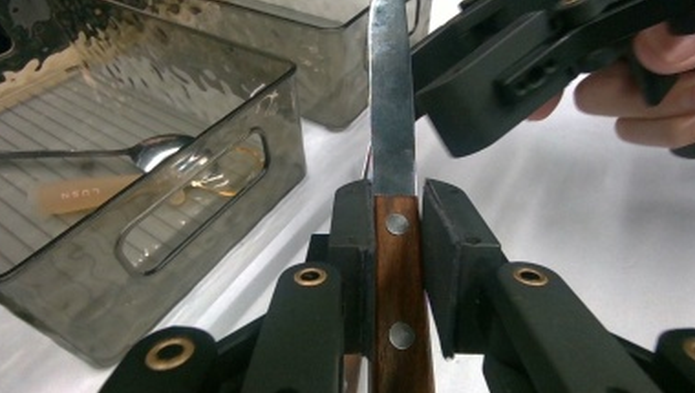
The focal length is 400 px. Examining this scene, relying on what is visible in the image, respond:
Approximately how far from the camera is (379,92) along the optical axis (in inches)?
4.42

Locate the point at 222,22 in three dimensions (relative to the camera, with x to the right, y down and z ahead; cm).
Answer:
(-8.5, -11.9, 27.0)

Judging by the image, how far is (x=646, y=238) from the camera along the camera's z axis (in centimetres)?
21.7

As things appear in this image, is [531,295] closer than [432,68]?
Yes

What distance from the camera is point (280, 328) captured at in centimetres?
5.7

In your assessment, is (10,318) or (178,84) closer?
(10,318)

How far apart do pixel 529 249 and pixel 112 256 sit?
0.652 feet

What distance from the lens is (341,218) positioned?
0.271ft

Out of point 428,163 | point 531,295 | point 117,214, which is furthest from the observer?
point 428,163

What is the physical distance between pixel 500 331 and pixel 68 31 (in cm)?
39.1

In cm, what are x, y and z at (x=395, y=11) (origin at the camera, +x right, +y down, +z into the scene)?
(1.6, -6.2, 13.0)

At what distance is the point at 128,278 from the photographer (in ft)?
0.54

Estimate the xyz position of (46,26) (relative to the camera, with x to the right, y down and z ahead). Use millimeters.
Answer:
(-239, -136, 319)

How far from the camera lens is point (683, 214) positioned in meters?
0.23

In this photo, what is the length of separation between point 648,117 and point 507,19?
0.07 metres

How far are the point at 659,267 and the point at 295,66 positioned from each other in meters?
0.22

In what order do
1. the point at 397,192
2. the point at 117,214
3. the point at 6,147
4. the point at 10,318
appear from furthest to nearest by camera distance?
the point at 6,147, the point at 10,318, the point at 117,214, the point at 397,192

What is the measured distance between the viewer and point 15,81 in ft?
1.03

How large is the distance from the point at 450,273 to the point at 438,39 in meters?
0.11

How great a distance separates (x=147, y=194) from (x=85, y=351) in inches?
2.84

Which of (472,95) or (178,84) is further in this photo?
(178,84)

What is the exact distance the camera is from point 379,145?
0.10m

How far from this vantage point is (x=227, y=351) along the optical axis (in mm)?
61
